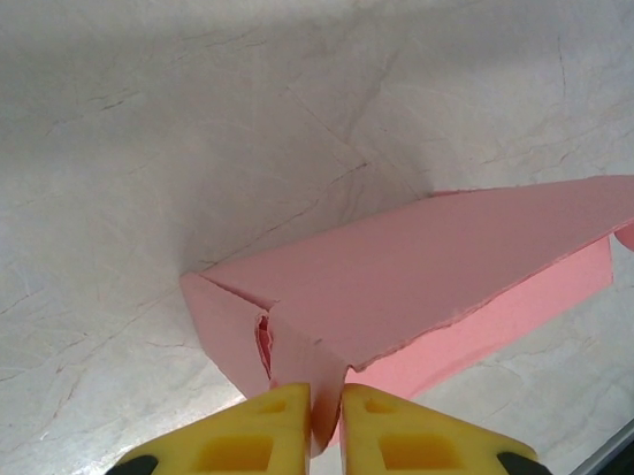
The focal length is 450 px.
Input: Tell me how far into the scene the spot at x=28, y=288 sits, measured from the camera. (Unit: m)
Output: 0.177 metres
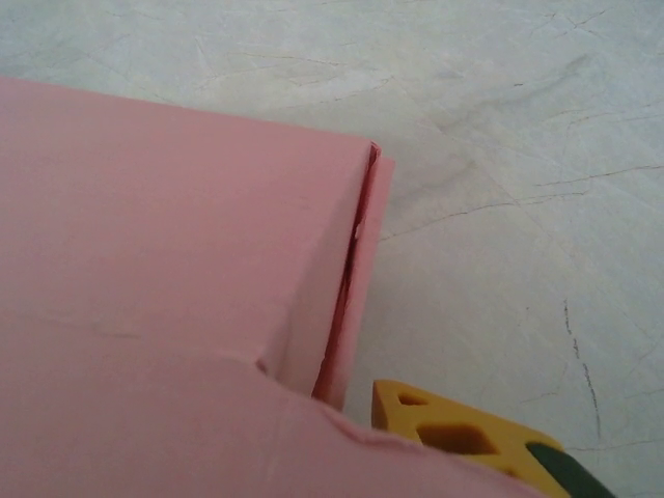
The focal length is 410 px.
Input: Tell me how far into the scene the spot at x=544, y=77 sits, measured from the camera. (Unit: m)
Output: 0.198 metres
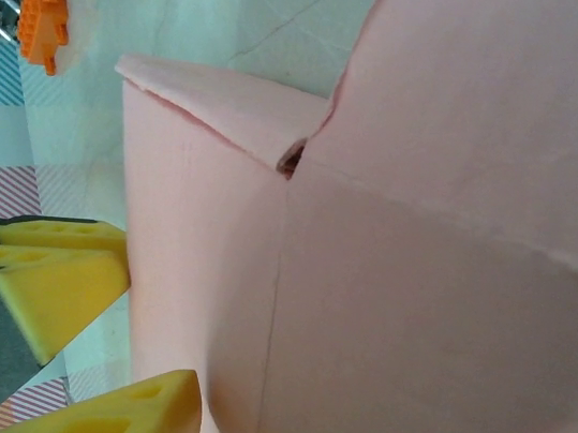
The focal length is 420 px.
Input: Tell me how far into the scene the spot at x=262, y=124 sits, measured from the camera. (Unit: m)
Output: 0.077 metres
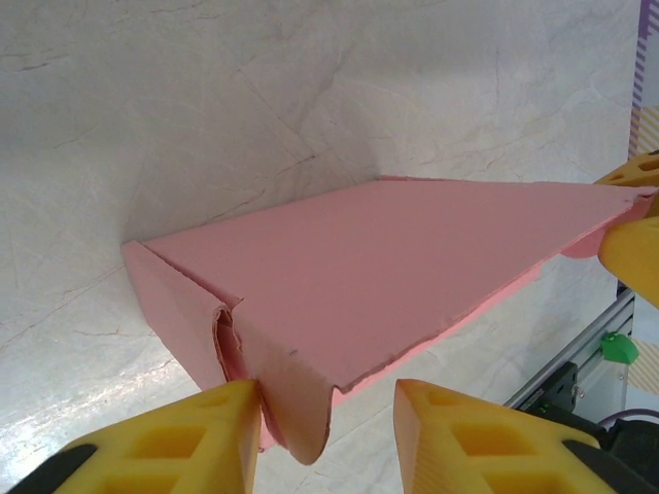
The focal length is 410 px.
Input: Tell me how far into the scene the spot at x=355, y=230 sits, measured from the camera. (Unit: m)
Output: 0.150 metres
